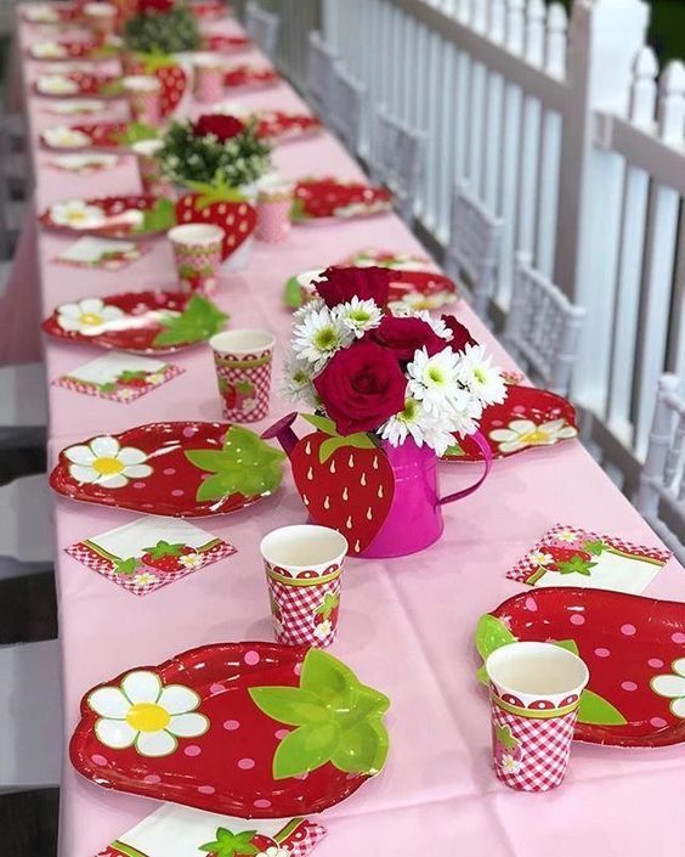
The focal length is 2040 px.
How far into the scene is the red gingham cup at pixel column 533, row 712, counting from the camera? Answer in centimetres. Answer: about 153.3 centimetres
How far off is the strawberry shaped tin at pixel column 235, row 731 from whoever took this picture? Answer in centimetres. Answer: about 165.8 centimetres
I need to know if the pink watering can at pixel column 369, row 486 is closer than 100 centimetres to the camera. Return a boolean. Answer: false
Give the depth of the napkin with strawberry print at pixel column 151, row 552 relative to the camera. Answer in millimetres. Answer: about 1908 millimetres
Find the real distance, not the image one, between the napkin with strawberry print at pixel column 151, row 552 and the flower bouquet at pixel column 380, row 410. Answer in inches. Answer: about 11.7 inches
